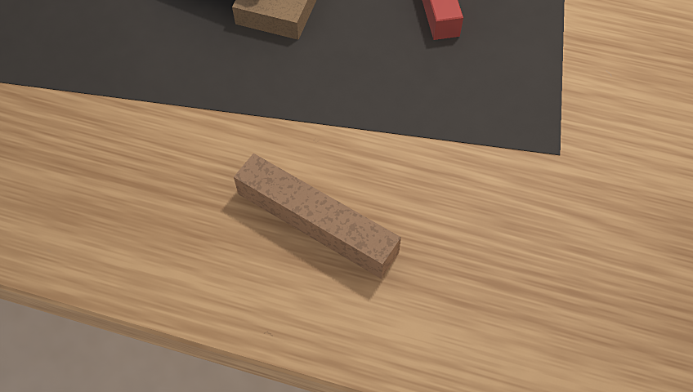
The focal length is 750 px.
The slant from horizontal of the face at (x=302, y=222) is 89°.
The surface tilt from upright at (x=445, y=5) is 90°.
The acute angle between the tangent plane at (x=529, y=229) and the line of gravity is 90°.
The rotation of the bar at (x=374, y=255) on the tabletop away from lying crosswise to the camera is 33°.
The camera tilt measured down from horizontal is 61°.
